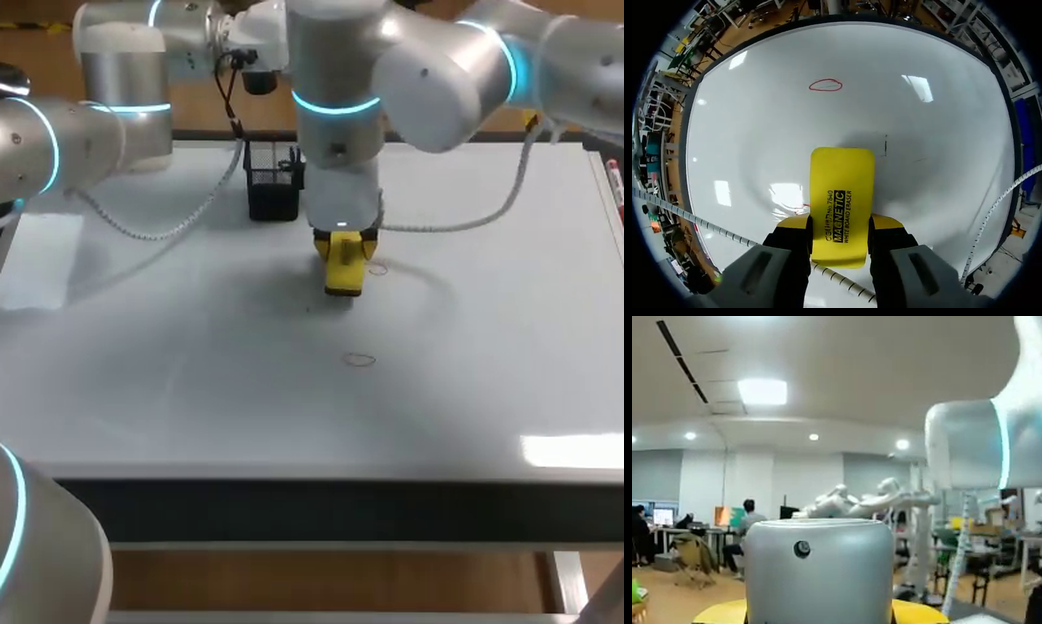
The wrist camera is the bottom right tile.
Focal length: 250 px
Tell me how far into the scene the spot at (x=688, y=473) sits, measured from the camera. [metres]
4.40 meters.
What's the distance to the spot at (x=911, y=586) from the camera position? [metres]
2.06 meters.
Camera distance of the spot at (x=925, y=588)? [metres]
2.03 meters.
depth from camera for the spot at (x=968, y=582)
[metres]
3.05 meters.
